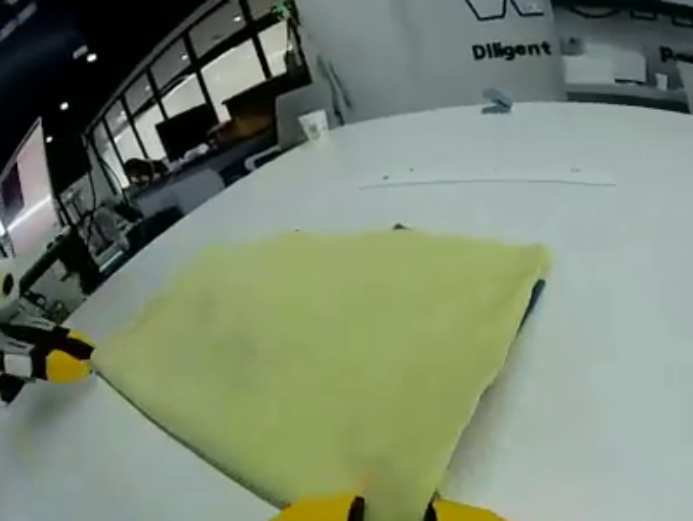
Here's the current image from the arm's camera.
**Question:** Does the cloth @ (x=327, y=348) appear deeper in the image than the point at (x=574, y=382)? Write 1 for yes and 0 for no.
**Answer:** 1

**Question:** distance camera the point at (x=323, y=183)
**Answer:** 552 millimetres

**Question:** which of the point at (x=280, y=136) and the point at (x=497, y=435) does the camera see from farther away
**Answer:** The point at (x=280, y=136)

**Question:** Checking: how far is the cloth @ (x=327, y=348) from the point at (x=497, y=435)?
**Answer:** 101 millimetres

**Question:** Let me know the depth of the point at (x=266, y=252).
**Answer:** 346 millimetres

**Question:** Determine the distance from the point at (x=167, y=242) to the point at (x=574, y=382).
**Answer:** 649 millimetres

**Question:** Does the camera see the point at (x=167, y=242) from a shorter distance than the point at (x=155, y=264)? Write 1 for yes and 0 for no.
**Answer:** 0

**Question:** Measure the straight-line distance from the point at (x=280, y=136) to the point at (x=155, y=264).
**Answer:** 1952 millimetres

